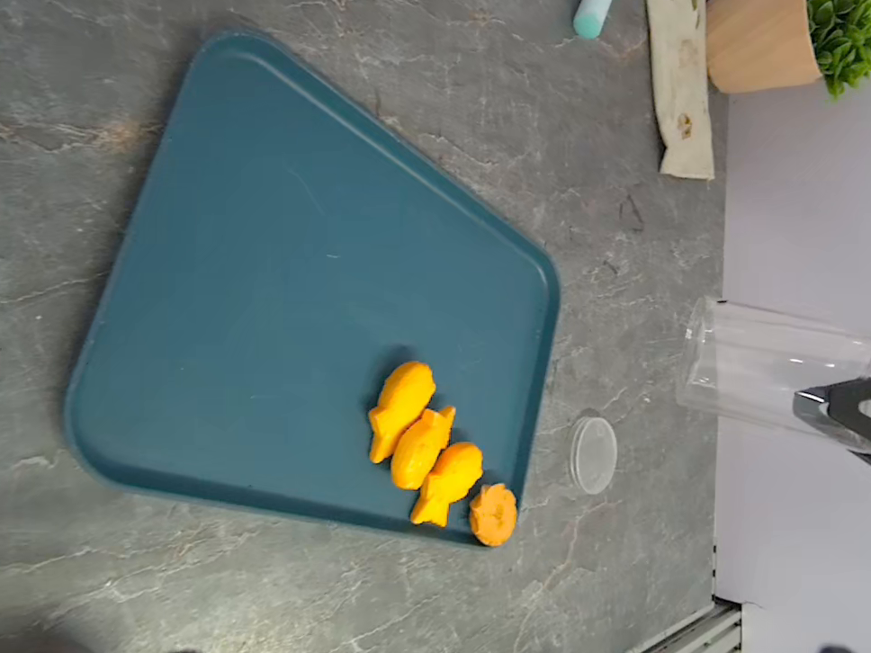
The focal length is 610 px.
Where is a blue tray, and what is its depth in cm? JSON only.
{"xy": [314, 263], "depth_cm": 34.2}
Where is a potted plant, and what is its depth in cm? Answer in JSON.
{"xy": [794, 23], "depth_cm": 62.1}
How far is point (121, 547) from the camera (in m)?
0.274
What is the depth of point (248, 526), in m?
0.317
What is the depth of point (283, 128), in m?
0.328
